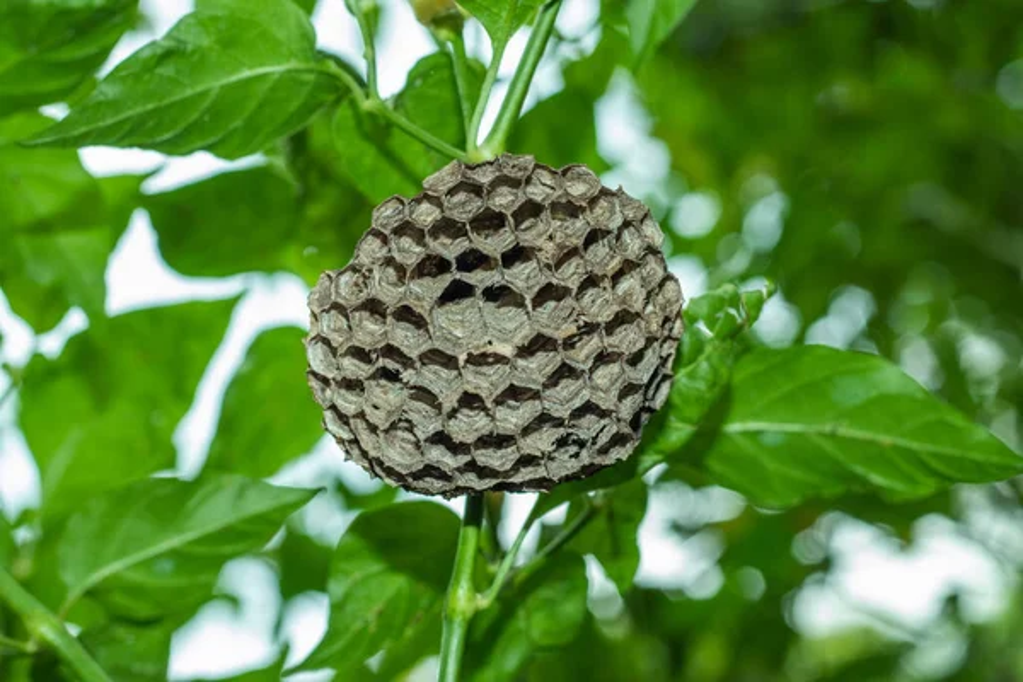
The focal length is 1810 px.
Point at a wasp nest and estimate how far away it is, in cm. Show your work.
Pixel: (495, 329)
Edges: (321, 404), (662, 258)
Size in the image = √((662 − 321)² + (404 − 258)²) = 371 px
Actual size ≈ 4.7 cm
Distance = focal length × actual size / size in the image = 1810 × 4.7 / 371 = 22.9 cm
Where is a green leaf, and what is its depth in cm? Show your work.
Pixel: (167, 541)
Edges: (62, 575), (314, 493)
Size in the image = √((314 − 62)² + (575 − 493)²) = 265 px
Actual size ≈ 4.4 cm
Distance = focal length × actual size / size in the image = 1810 × 4.4 / 265 = 30.1 cm
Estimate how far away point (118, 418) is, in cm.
35.1
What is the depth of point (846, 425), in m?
0.28
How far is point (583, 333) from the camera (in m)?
0.23
